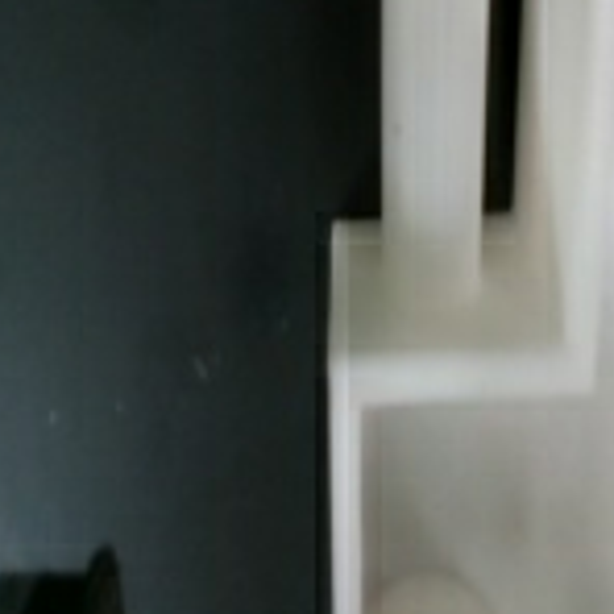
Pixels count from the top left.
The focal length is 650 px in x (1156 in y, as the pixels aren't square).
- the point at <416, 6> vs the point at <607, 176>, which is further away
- the point at <607, 176>
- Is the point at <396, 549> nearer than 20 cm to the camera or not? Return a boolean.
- true
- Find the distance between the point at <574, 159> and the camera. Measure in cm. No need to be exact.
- 8 cm
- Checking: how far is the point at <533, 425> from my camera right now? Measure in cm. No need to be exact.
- 12 cm
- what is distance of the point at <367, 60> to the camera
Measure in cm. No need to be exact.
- 11 cm
